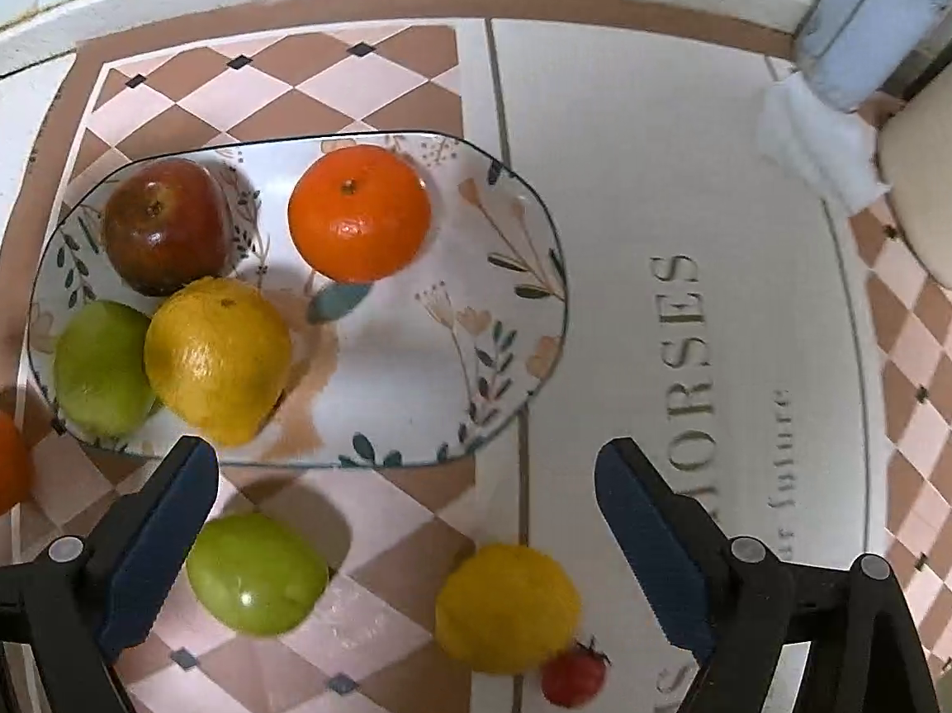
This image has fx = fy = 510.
To place the floral plate at (409, 369) at the yellow citrus fruit at (217, 351), the robot would have to move it horizontally to the left in the image.
The small red fruit at (575, 674), compared to the yellow citrus fruit at (217, 351), appears on the right side in the image.
For the orange at (359, 209) to get to the small red fruit at (575, 674), it must be dragged across the image to the right.
the on-screen vertical direction for getting the floral plate at (409, 369) to the small red fruit at (575, 674) is down
